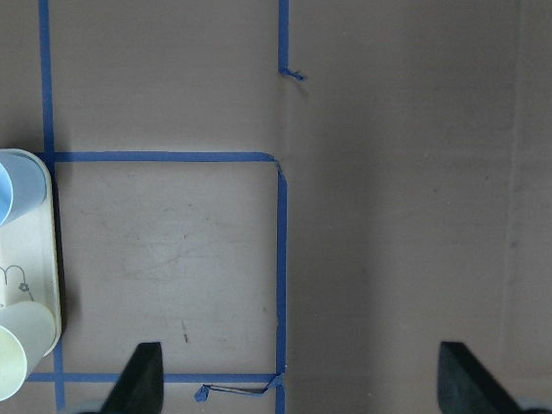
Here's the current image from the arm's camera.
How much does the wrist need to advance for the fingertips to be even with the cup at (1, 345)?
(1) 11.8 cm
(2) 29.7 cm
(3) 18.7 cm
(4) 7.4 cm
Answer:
(2)
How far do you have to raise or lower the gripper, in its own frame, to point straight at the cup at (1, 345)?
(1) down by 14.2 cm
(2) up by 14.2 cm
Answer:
(1)
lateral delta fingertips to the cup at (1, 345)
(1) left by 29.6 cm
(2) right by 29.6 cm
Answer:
(1)
